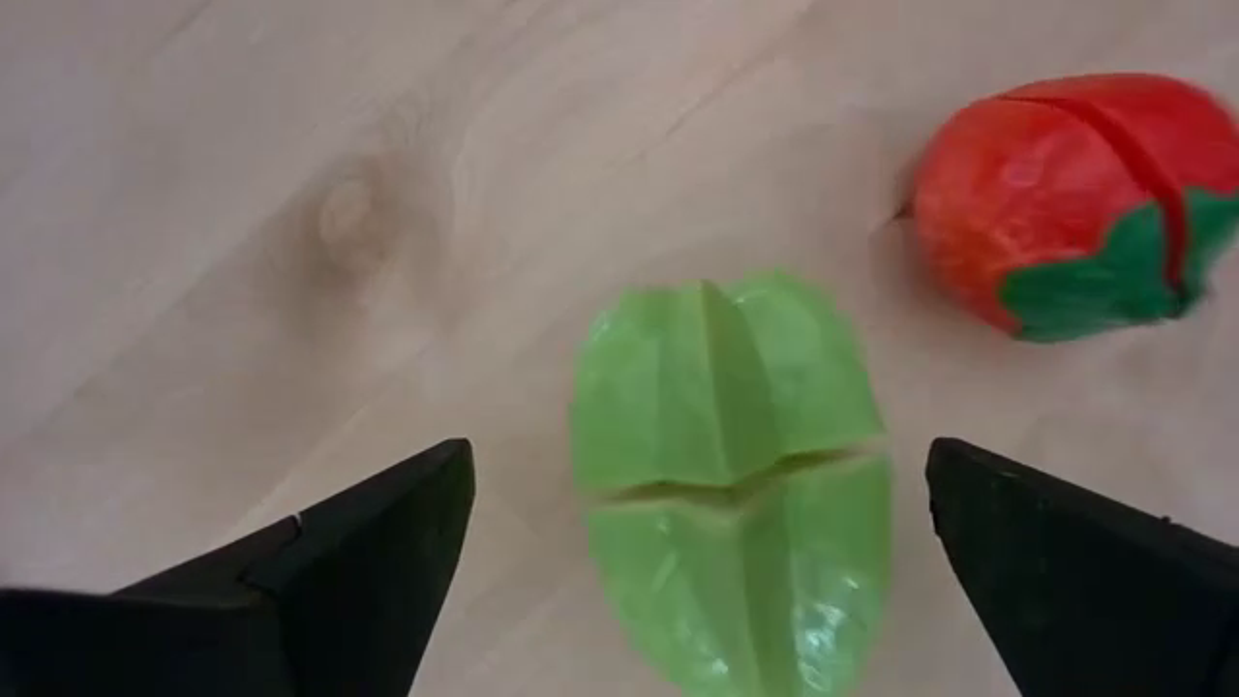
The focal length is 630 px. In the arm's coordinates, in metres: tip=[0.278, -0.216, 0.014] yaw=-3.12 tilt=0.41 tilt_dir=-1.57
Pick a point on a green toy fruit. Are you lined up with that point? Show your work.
Green toy fruit: pixel (725, 409)
Going straight down, the gripper lands at: (683, 464)
Error right in the image ≈ 0.004 m
Error up in the image ≈ 0.010 m
Image right, in the arm's axes = (cos(yaw), sin(yaw)) = (cos(-3.12), sin(-3.12)) = (-1.000, -0.022)
Image up, in the arm's axes = (-sin(yaw), cos(yaw)) = (0.022, -1.000)
Move = error right · image right + error up · image up = 0.004 · (-1.000, -0.022) + 0.010 · (0.022, -1.000) = (-0.004, -0.010) m
Goal = tip + move = (0.278, -0.216) + (-0.004, -0.010) = (0.274, -0.226) m
Length of the move = √((-0.004)² + (-0.010)²) = 0.011 m
Lined up (within 0.02 m)? 0.011 < 0.02, so yes
